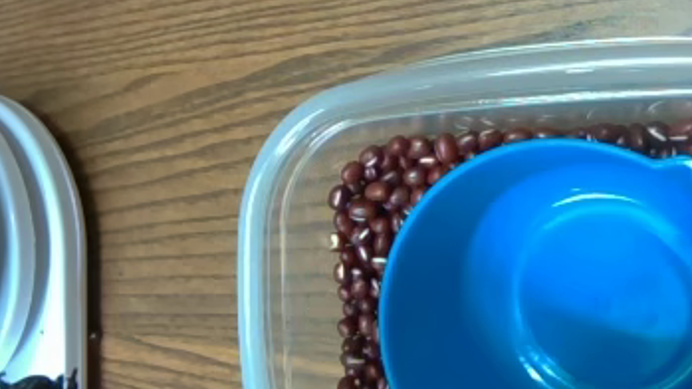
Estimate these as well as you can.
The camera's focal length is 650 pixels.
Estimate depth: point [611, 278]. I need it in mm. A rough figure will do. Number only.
164
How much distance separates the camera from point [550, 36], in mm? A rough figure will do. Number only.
205
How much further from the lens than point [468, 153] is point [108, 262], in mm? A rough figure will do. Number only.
144
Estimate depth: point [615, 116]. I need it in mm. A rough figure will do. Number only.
147
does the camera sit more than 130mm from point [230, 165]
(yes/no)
Yes
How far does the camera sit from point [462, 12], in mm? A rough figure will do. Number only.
221
